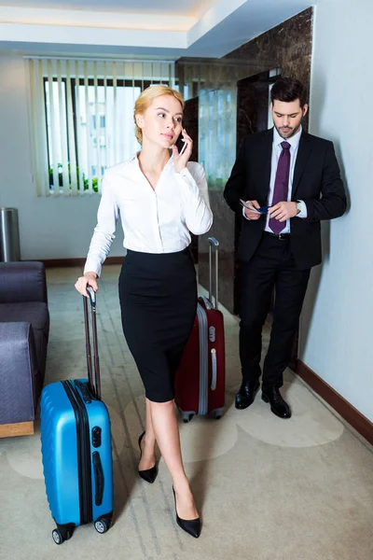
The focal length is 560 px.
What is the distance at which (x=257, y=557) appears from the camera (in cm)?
198

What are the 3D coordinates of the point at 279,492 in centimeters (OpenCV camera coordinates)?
(39, 90, 237)

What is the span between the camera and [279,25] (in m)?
3.68

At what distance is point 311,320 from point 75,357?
5.39ft

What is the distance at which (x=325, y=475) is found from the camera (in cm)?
249

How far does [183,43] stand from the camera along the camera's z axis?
4926mm

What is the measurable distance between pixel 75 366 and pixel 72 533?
1.70m

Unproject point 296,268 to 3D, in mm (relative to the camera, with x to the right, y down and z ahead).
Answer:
(569, -61, 2893)

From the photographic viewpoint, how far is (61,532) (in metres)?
2.05

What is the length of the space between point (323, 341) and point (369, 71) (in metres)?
1.49

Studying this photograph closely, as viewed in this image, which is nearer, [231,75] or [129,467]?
[129,467]

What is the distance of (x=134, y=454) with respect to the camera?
105 inches

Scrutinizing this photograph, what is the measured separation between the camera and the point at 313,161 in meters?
2.81

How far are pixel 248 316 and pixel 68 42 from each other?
3083mm

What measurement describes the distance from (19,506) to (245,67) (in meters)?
3.46

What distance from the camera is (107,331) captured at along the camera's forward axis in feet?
14.5

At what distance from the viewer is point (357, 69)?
9.08 feet

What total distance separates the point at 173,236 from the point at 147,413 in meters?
0.79

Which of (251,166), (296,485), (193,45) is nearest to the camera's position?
(296,485)

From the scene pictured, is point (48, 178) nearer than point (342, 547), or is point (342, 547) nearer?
point (342, 547)

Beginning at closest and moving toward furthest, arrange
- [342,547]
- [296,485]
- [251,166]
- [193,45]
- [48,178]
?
[342,547]
[296,485]
[251,166]
[193,45]
[48,178]

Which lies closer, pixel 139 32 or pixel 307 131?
pixel 307 131

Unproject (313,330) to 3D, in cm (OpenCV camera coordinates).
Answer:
(78, 31, 340)
